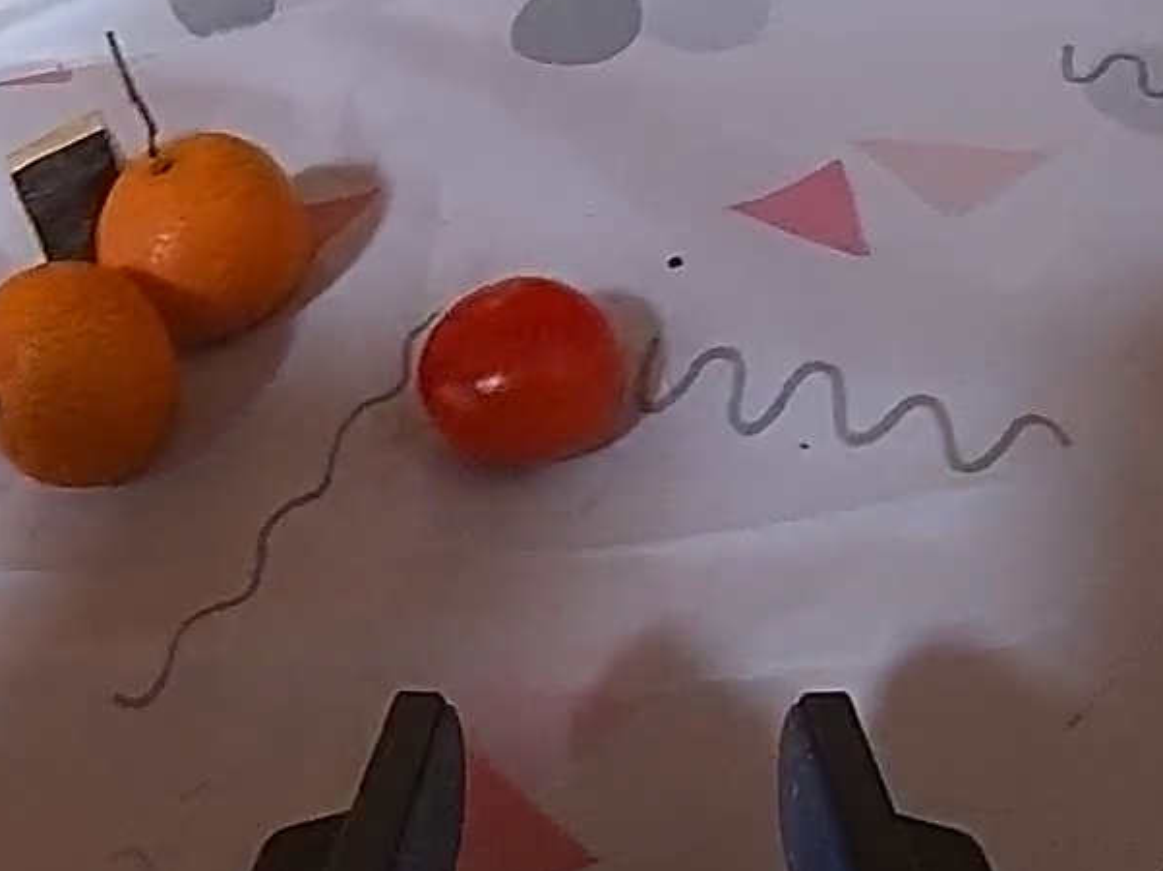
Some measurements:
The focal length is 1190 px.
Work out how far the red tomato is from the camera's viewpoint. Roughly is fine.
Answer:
174 mm.
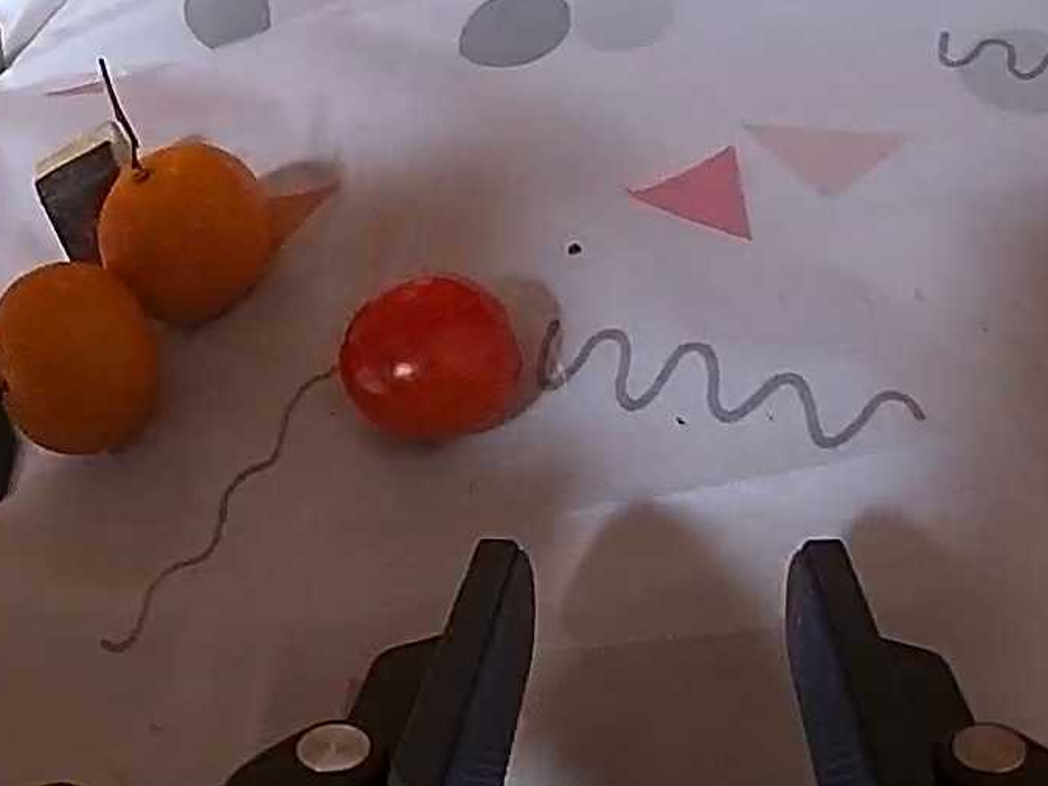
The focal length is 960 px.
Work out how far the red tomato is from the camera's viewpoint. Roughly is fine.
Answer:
153 mm.
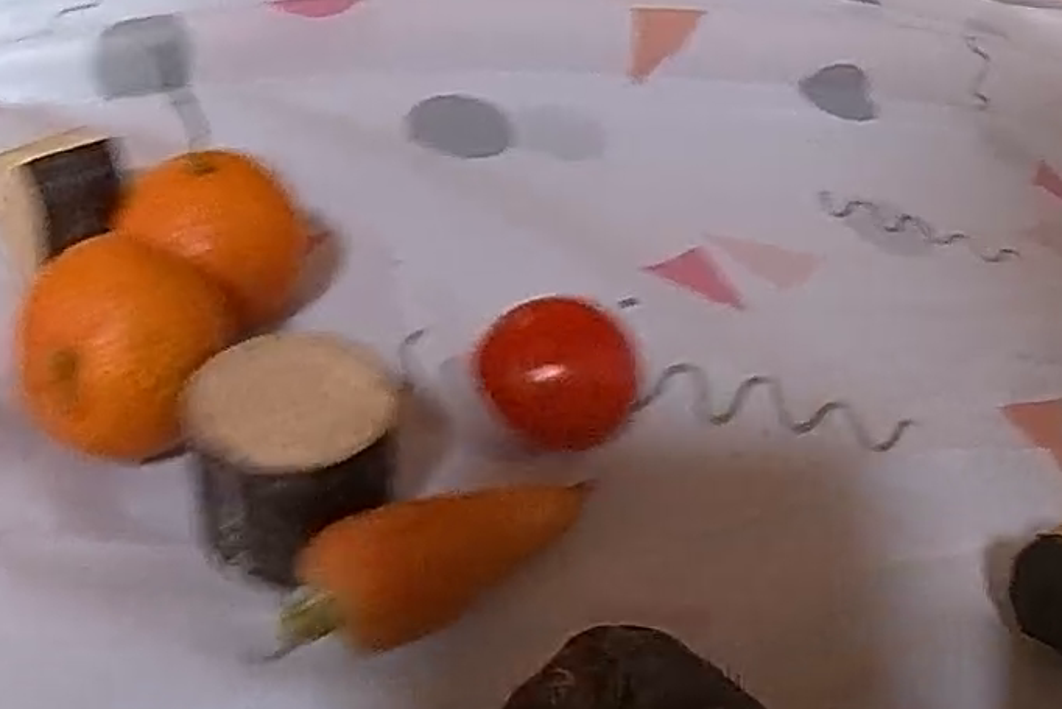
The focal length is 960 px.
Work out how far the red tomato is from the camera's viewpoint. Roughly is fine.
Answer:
170 mm.
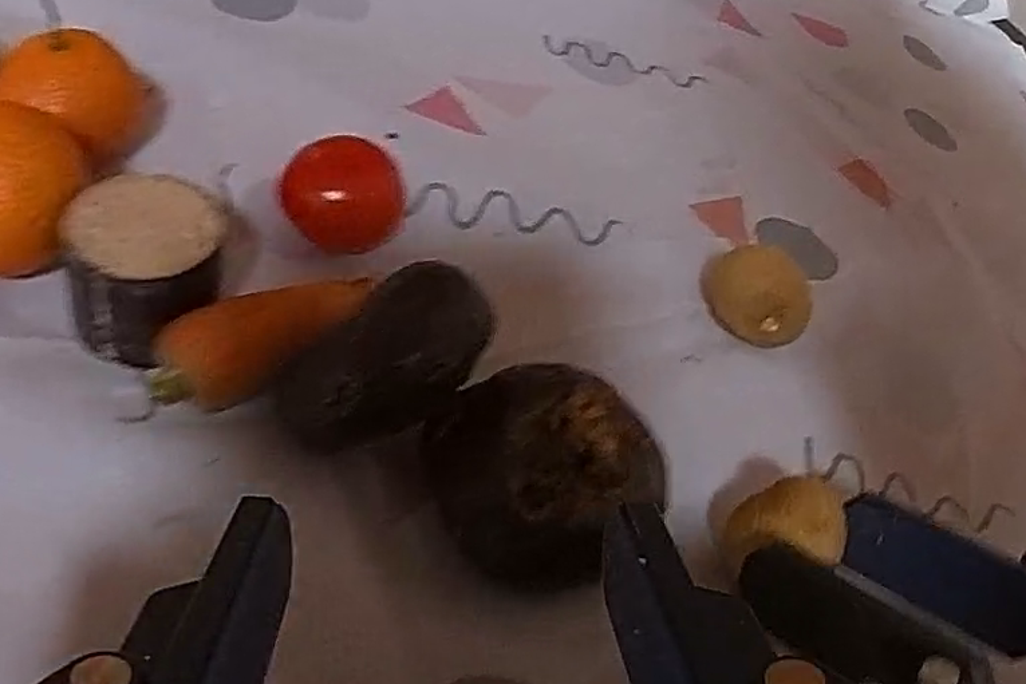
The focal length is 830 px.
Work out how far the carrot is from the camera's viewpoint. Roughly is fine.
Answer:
152 mm.
